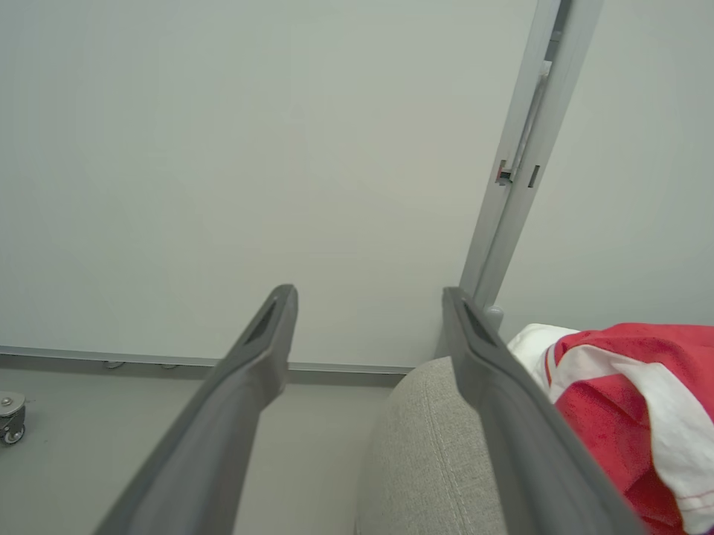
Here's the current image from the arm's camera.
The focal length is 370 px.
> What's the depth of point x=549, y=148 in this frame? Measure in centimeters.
about 54.9 cm
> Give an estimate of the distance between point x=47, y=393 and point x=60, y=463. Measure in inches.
about 6.9 in
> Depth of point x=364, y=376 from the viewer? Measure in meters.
about 0.812 m
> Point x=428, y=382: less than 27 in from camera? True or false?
true
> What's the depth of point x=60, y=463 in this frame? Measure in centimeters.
about 57.1 cm
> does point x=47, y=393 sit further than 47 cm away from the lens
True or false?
true
